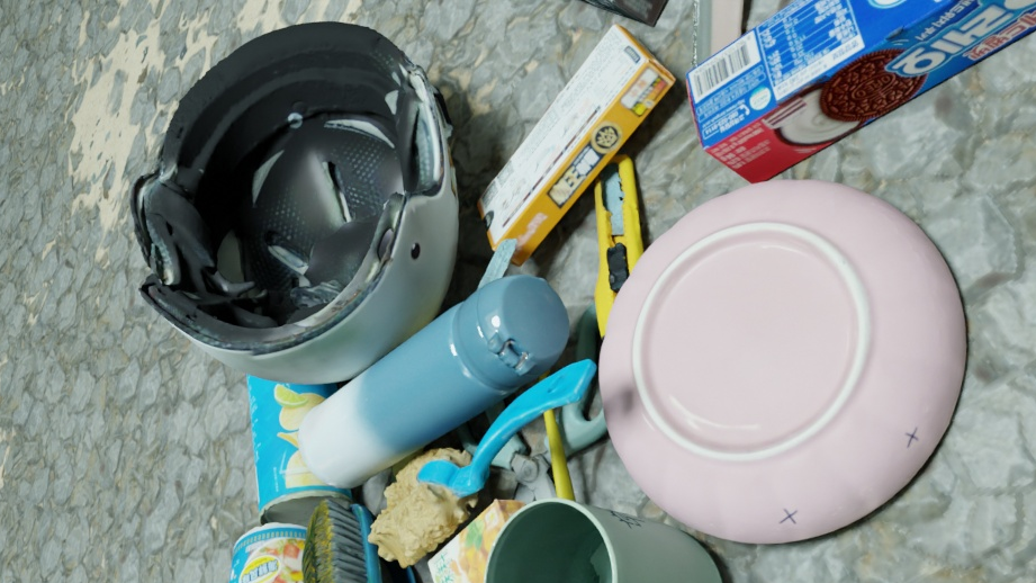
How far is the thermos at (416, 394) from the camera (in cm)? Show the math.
Edge pixels: (310, 468), (560, 297)
Real size across the line of sight ≈ 19.0 cm
Size in the image = √((560 - 310)² + (468 - 297)²) = 303 px
Focal length ≈ 1030 px
Distance = focal length · real size / size in the image = 1030 · 19.0 / 303 = 64.6 cm
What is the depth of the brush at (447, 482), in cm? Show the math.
Edge pixels: (370, 532), (584, 396)
Real size across the line of sight ≈ 14.7 cm
Size in the image = √((584 - 370)² + (532 - 396)²) = 254 px
Distance = focal length · real size / size in the image = 1030 · 14.7 / 254 = 59.6 cm
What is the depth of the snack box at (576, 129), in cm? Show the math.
Edge pixels: (647, 50), (492, 247)
Real size across the line of sight ≈ 16.2 cm
Size in the image = √((647 - 492)² + (247 - 50)²) = 251 px
Distance = focal length · real size / size in the image = 1030 · 16.2 / 251 = 66.5 cm
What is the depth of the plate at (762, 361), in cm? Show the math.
Edge pixels: (600, 361), (965, 361)
Real size across the line of sight ≈ 18.4 cm
Size in the image = 965 - 600 = 365 px
Distance = focal length · real size / size in the image = 1030 · 18.4 / 365 = 51.9 cm
